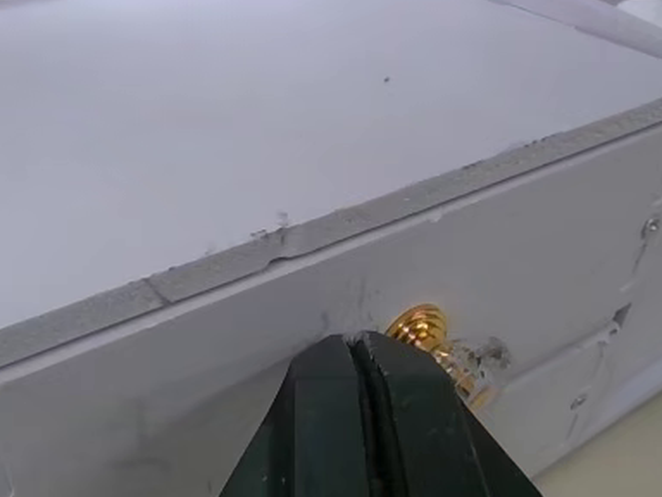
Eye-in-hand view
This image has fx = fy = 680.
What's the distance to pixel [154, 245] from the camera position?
8.3 cm
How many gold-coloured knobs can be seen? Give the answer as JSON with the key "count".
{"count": 1}
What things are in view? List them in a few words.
White furniture, gold and clear knob, dark gripper fingers
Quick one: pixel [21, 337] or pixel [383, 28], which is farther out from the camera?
pixel [383, 28]
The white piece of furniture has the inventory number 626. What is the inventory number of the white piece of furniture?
The inventory number of the white piece of furniture is 626.
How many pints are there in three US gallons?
There are 24 US pints in three US gallons.
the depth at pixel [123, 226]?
8.6 cm
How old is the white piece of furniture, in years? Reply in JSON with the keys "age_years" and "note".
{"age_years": null, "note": "The age can't be told from the photo."}
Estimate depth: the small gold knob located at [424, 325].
11.2 cm
